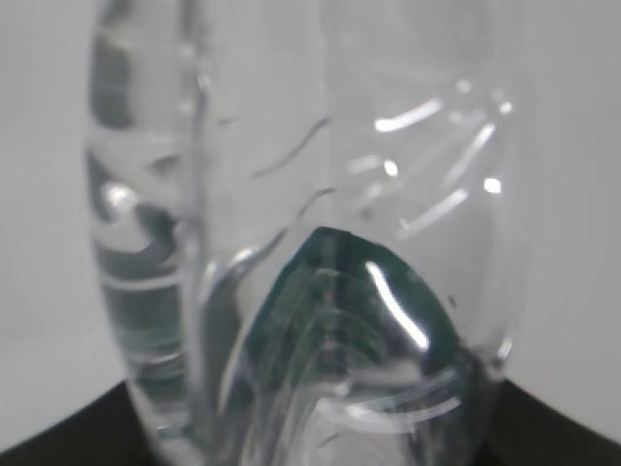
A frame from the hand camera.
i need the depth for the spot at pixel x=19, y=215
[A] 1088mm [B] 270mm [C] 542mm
B
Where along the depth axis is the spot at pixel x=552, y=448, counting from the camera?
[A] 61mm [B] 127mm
A
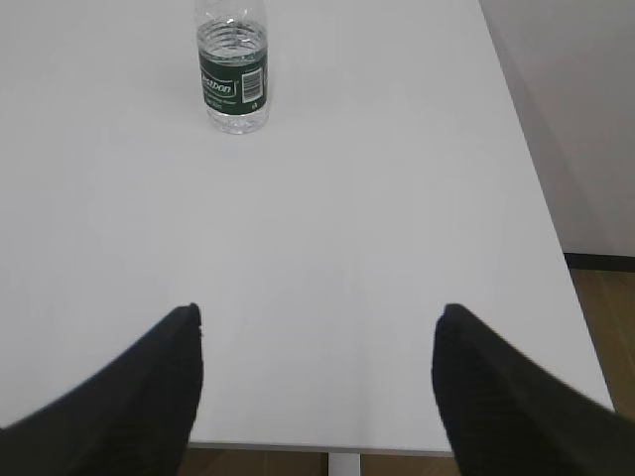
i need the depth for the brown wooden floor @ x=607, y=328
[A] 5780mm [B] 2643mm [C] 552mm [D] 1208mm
D
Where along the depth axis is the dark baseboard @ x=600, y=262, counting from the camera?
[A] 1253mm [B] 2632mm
A
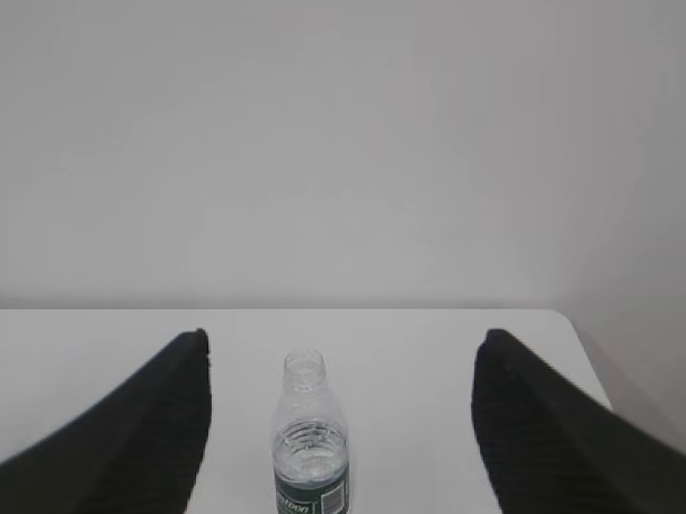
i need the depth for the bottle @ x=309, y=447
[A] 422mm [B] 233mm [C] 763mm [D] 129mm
A
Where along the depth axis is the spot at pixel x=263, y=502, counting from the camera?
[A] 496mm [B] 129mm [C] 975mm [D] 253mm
A
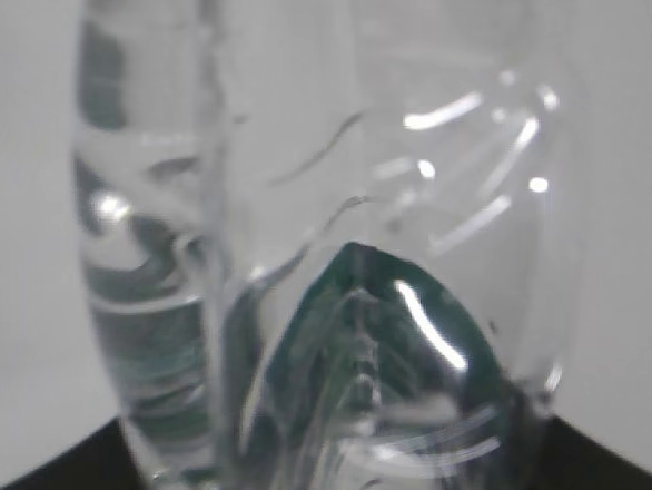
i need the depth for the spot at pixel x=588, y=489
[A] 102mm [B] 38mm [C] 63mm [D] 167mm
C
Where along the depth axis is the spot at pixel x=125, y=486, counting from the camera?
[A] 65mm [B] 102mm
A
